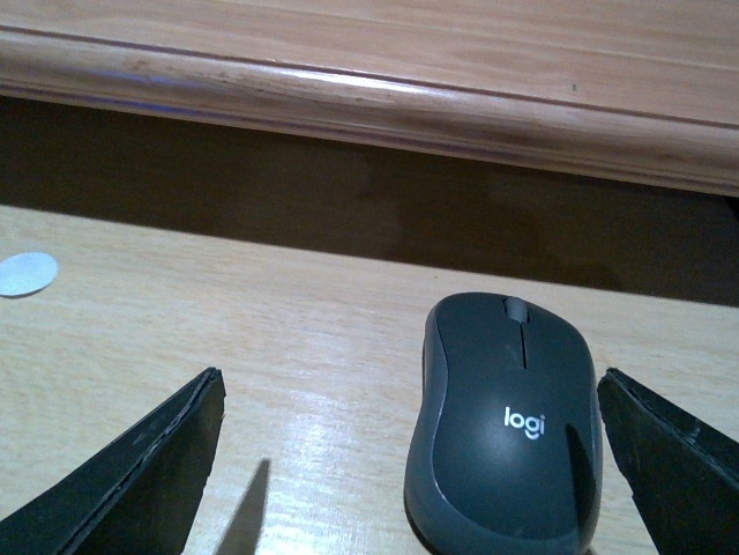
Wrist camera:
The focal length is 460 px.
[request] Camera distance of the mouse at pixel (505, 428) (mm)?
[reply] ~122 mm
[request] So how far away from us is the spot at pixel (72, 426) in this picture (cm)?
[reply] ~15.2 cm
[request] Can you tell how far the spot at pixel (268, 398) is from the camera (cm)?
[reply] ~16.3 cm
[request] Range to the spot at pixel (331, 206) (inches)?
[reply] ~9.0 in
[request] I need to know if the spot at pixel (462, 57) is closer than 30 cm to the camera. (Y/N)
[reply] Y
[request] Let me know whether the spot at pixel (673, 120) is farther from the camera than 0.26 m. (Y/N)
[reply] N
